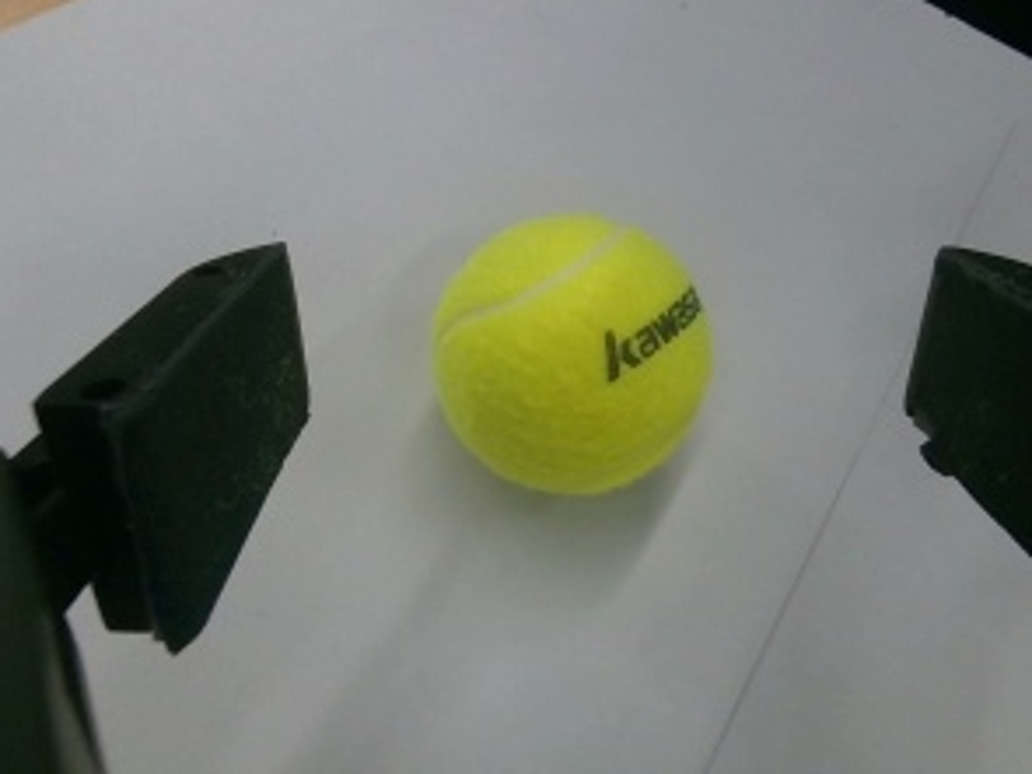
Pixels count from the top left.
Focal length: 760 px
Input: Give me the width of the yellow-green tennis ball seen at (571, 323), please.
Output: approximately 6.1 cm
